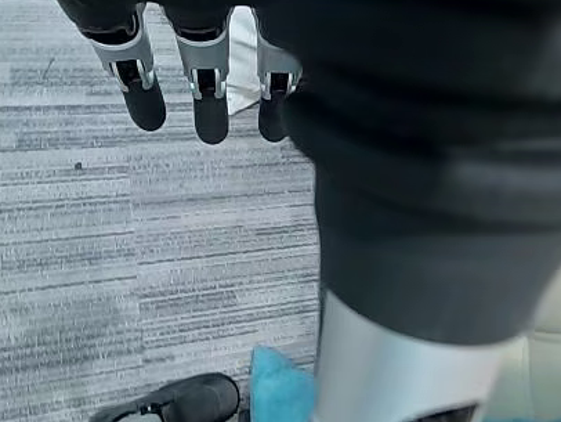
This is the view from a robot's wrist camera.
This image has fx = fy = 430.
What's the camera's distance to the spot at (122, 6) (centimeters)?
10 centimeters
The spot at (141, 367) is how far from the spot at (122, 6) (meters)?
0.51 meters
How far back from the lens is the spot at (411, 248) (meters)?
0.06 meters
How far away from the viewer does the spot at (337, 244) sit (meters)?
0.07 meters
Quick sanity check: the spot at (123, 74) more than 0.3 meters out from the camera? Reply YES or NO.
NO
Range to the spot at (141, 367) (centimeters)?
53 centimeters
